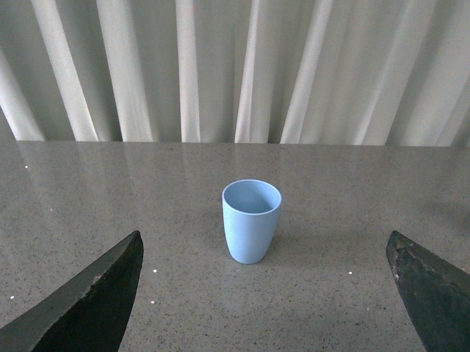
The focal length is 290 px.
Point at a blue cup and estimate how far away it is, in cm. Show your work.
Pixel: (250, 201)
Edge pixels: (251, 180), (251, 263)
Span in the image = 263 - 180 = 83 px
Physical span ≈ 11.7 cm
Depth = focal length · physical span / span in the image = 290 · 11.7 / 83 = 40.9 cm
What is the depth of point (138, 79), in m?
0.648
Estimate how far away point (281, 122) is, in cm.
74.2
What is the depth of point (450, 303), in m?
0.074
